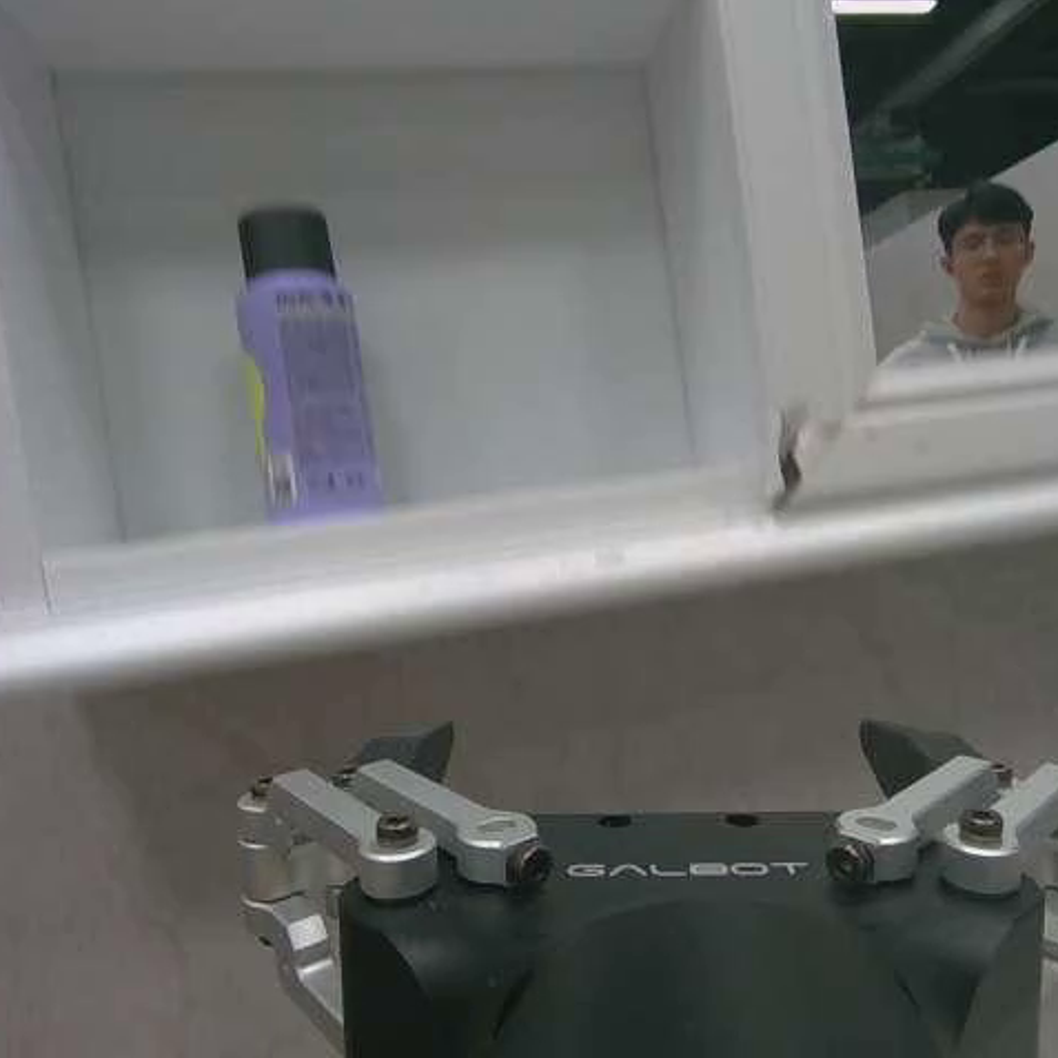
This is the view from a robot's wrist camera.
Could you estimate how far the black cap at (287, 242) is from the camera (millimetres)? ~331 millimetres
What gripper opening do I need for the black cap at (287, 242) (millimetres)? ~32 millimetres
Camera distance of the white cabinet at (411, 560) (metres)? ~0.304 metres
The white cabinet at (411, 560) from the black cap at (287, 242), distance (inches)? ~5.3 inches
